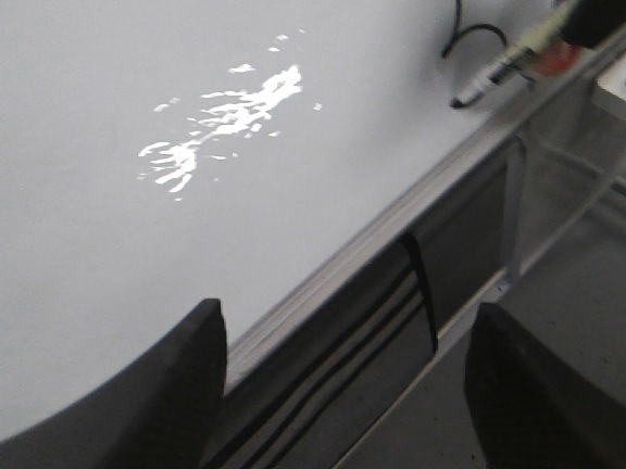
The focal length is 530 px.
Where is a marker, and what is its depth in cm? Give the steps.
Pixel: (541, 34)
Edges: (457, 108), (574, 7)
Size in pixels = sqrt((574 - 457)^2 + (108 - 7)^2) = 155 px
Real size ≈ 9.0 cm
Depth = focal length * real size / size in pixels = 530 * 9.0 / 155 = 30.8 cm
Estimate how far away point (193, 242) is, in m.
0.28
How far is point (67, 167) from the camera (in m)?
0.25
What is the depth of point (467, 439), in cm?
100.0
